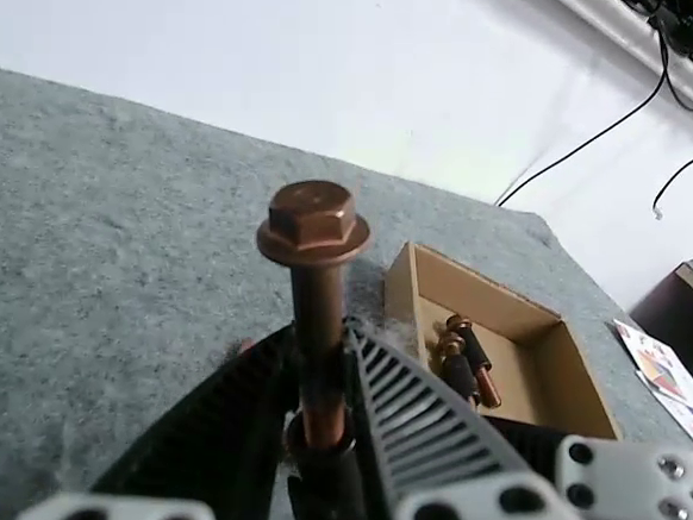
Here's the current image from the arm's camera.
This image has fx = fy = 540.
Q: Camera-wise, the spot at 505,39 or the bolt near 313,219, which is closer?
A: bolt near 313,219
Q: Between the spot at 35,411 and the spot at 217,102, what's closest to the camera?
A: spot at 35,411
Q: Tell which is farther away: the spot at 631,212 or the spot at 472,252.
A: spot at 631,212
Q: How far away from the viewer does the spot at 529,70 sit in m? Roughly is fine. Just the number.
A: 0.63
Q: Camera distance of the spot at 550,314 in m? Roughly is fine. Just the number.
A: 0.43
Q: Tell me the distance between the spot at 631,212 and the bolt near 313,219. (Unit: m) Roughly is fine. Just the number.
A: 0.96
